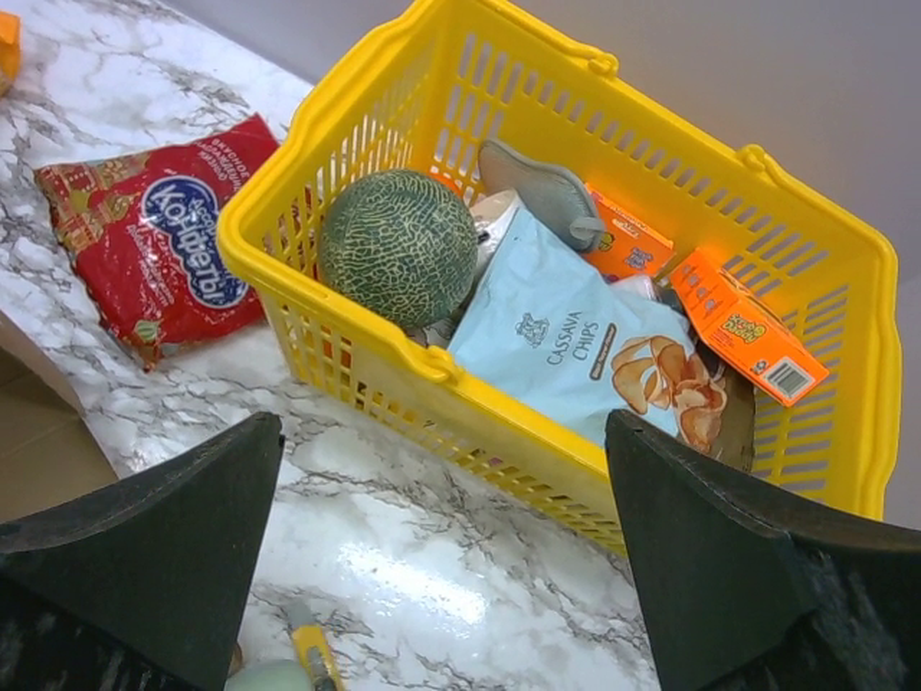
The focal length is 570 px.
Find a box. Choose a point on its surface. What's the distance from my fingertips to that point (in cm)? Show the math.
Where the fingertips would meet: pixel (441, 423), depth: about 14.9 cm
Box: pixel (730, 320), depth: about 44.3 cm
Forward = object depth - fingertip depth = 44.3 - 14.9 = 29.4 cm
Right of the fingertips: about 21.6 cm
Down from the fingertips: about -4.2 cm
Distance = sqrt(forward^2 + right^2 + down^2) = sqrt(29.4^2 + 21.6^2 + (-4.2)^2) = 36.7 cm
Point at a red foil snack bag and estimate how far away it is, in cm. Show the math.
Pixel: (133, 216)
Opposite edges: (153, 150), (200, 340)
Apparent size = sqrt((200 - 153)^2 + (340 - 150)^2) = 196 px
Actual size: about 18.1 cm
Depth = focal length * actual size / apparent size = 570 * 18.1 / 196 = 52.6 cm
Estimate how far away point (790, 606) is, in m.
0.065
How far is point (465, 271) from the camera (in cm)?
41.0
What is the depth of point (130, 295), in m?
0.479
